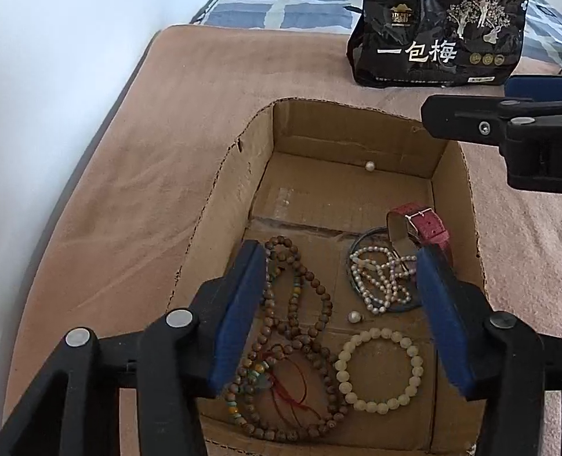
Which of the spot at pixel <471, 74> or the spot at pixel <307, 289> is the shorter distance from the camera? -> The spot at pixel <307, 289>
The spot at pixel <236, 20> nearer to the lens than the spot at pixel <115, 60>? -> No
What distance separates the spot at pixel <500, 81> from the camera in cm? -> 40.6 cm
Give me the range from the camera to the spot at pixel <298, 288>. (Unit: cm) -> 25.4 cm
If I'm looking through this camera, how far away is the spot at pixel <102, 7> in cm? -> 32.0 cm
